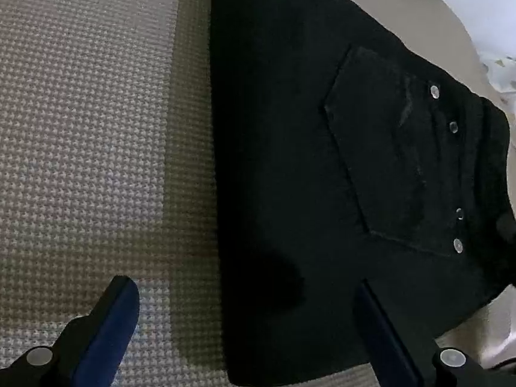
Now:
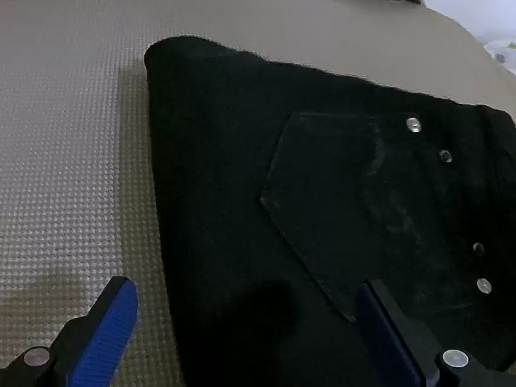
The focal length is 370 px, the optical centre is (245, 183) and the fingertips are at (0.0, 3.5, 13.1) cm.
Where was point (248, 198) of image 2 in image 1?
[313, 101]
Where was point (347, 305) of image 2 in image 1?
[369, 225]
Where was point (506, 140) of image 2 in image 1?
[499, 133]
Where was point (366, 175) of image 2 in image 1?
[399, 118]
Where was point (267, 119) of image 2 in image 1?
[331, 43]
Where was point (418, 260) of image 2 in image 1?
[421, 204]
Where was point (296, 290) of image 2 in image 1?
[338, 196]
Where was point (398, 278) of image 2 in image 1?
[405, 212]
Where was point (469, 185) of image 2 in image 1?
[465, 158]
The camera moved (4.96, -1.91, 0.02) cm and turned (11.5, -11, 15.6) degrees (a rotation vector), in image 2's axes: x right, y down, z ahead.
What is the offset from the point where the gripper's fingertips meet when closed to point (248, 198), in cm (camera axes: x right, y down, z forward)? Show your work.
Match in image 1: (313, 101)
Lens distortion: small
Without the rotation = (313, 101) rotated by (-11.5, 11, -15.6) degrees = (371, 149)
Shift in x = 371 - 248 = 123 px
Pixels from centre = 371 - 245 = 126 px
Depth = (focal length * move right - pixels from centre * move ahead) / shift = (370 * 4.96 - 126 * 0.02) / 123 = (1835.2 - 2.52) / 123 = 1832.68 / 123 = 14.9 cm
Right of the camera = (x - centre x) * depth / focal length = (248 - 245) * 14.9 / 370 = 0.1 cm
Down from the camera = (y - centre y) * depth / focal length = (198 - 183) * 14.9 / 370 = 0.6 cm
Offset = (right, down, depth) - fingertips = (0.1, 0.6, 14.9) - (0.0, 3.5, 13.1) = (0.1, -2.9, 1.8) cm
Between the fingers? no
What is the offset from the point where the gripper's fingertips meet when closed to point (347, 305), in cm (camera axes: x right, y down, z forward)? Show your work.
Match in image 1: (369, 225)
Lens distortion: large, but it has little effect on this depth
Without the rotation = (369, 225) rotated by (-11.5, 11, -15.6) degrees = (479, 259)
Shift in x = 479 - 347 = 132 px
Pixels from centre = 479 - 245 = 234 px
Depth = (focal length * move right - pixels from centre * move ahead) / shift = (370 * 4.96 - 234 * 0.02) / 132 = (1835.2 - 4.68) / 132 = 1830.52 / 132 = 13.9 cm
Right of the camera: about 4.1 cm
Down from the camera: about 4.9 cm
Offset = (right, down, depth) - fingertips = (4.1, 4.9, 13.9) - (0.0, 3.5, 13.1) = (4.1, 1.4, 0.8) cm
Between the fingers? maybe
